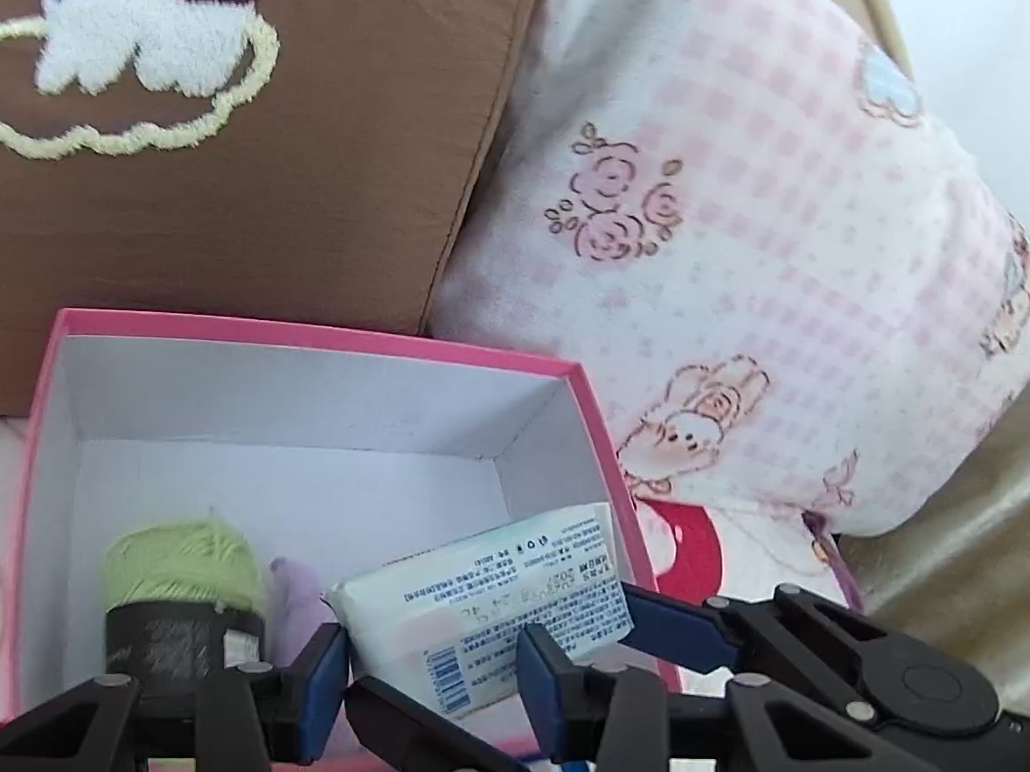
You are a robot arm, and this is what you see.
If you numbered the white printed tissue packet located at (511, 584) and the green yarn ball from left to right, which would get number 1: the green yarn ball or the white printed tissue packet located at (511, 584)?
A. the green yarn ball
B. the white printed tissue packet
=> A
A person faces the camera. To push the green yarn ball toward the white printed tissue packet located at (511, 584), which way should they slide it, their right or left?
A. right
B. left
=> B
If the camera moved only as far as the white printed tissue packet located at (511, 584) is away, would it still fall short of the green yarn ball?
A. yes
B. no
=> A
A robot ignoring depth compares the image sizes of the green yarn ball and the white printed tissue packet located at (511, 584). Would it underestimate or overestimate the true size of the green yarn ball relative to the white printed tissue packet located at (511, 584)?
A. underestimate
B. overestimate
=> A
